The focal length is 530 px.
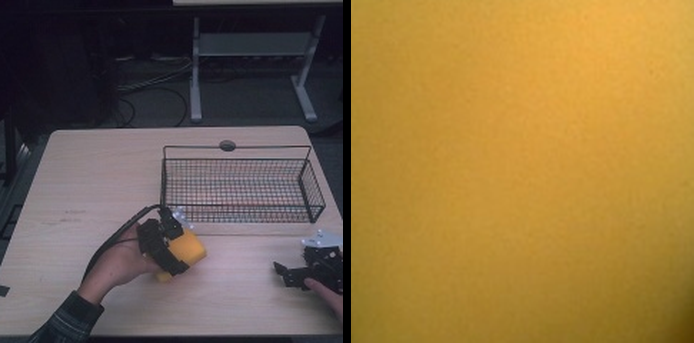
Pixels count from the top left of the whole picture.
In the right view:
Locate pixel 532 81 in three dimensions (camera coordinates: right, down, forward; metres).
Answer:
(0.001, -0.012, 0.072)

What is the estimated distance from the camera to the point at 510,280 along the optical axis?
74 mm

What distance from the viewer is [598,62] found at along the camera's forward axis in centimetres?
7.4

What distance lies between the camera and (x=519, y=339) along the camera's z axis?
7.5 centimetres

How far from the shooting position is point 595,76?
0.074 meters

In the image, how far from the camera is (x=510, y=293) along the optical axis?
0.243ft

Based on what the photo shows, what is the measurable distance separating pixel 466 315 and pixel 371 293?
14 mm

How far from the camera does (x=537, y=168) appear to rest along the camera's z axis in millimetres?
73

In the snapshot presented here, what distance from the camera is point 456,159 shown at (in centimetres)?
7.2

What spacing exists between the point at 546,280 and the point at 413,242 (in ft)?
0.064

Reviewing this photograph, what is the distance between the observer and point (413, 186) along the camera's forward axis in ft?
0.236

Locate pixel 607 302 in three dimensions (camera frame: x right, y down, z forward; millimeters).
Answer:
(12, 19, 76)

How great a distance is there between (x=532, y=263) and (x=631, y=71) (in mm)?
30

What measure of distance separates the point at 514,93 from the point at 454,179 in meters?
0.014
